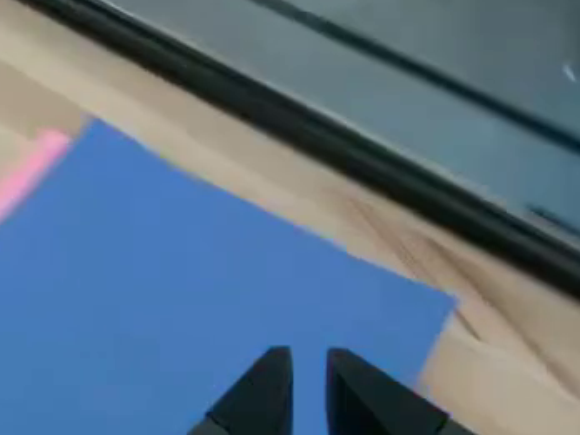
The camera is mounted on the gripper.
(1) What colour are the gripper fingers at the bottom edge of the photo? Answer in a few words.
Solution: Black or very dark grey.
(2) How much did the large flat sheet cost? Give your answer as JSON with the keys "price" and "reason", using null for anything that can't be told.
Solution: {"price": null, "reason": "The photo doesn't show what the sheet cost, so I can't tell."}
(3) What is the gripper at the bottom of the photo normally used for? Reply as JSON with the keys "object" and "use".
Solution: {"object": "gripper", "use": "grasping and moving objects"}
(4) I need to center on the blue sheet located at (117, 319). Shift left or right?
Solution: left
